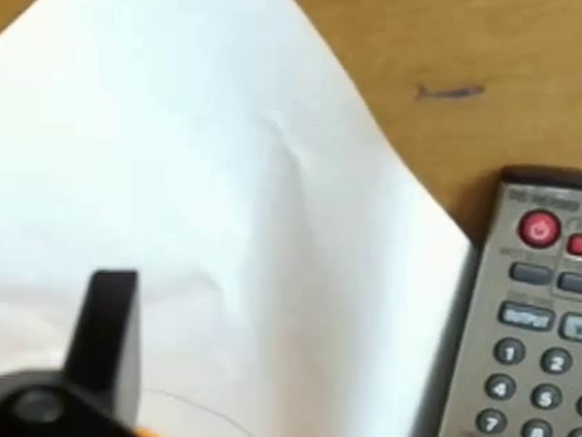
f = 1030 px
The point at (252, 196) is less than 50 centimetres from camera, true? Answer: yes
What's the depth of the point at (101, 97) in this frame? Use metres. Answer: 0.233 metres
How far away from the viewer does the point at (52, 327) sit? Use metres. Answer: 0.257 metres
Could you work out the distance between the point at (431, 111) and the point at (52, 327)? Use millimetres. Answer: 108 millimetres
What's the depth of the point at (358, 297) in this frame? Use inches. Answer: 9.7 inches
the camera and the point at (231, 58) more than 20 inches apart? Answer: no
